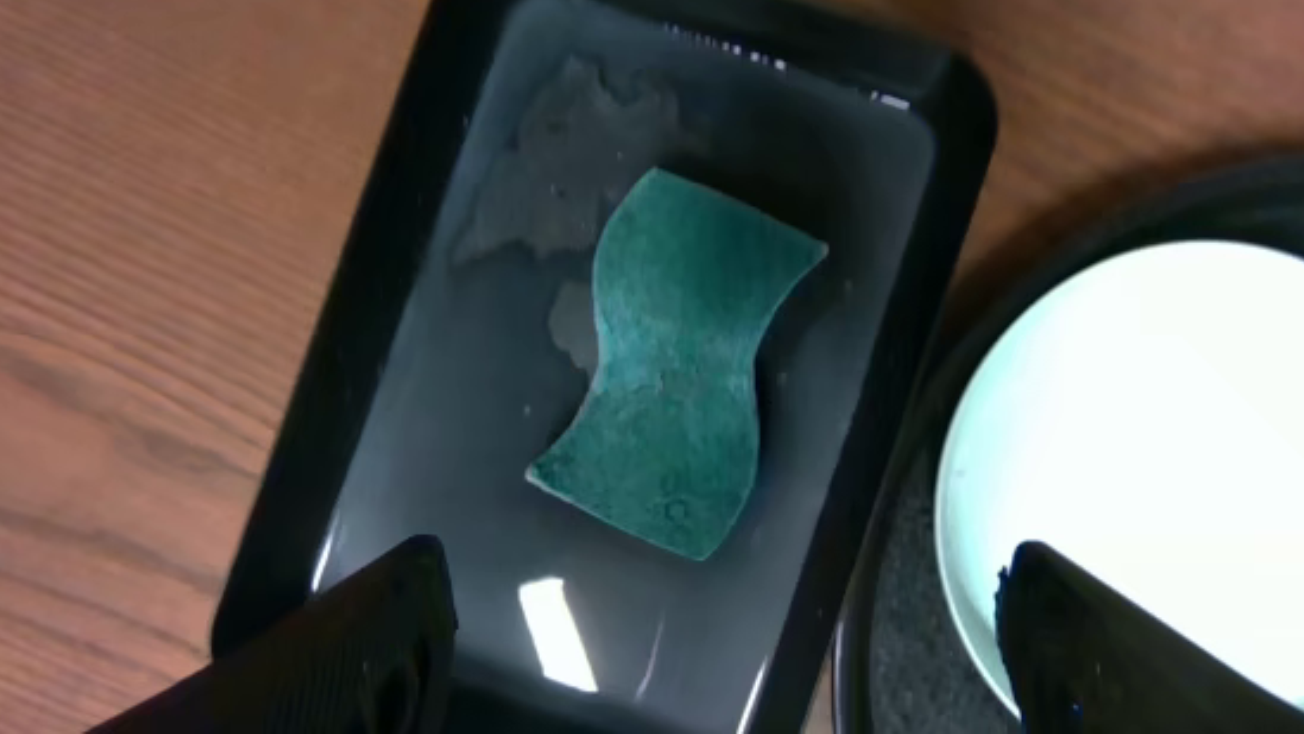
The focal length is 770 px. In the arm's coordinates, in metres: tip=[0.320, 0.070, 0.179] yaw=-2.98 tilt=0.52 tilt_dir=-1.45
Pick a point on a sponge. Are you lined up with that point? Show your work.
Sponge: pixel (671, 364)
Spot straight below the gripper: (709, 443)
Error right in the picture ~ -0.013 m
Error up in the picture ~ 0.025 m
Picture right, in the arm's axes = (cos(yaw), sin(yaw)) = (cos(-2.98), sin(-2.98)) = (-0.987, -0.161)
Picture up, in the arm's axes = (-sin(yaw), cos(yaw)) = (0.161, -0.987)
Move = error right * picture right + error up * picture up = -0.013 * (-0.987, -0.161) + 0.025 * (0.161, -0.987) = (0.017, -0.023) m
Goal = tip + move = (0.320, 0.070) + (0.017, -0.023) = (0.337, 0.047) m
Distance to move = sqrt(0.017**2 + (-0.023)**2) = 0.029 m
Lined up (within 0.02 m)? 0.029 >= 0.02, so no
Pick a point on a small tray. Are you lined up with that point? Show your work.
Small tray: pixel (381, 355)
Spot straight below the gripper: (709, 443)
Error right in the picture ~ -0.118 m
Error up in the picture ~ 0.027 m
Picture right, in the arm's axes = (cos(yaw), sin(yaw)) = (cos(-2.98), sin(-2.98)) = (-0.987, -0.161)
Picture up, in the arm's axes = (-sin(yaw), cos(yaw)) = (0.161, -0.987)
Move = error right * picture right + error up * picture up = -0.118 * (-0.987, -0.161) + 0.027 * (0.161, -0.987) = (0.121, -0.008) m
Goal = tip + move = (0.320, 0.070) + (0.121, -0.008) = (0.441, 0.062) m
Distance to move = sqrt(0.121**2 + (-0.008)**2) = 0.121 m
Lined up (within 0.02 m)? 0.121 >= 0.02, so no
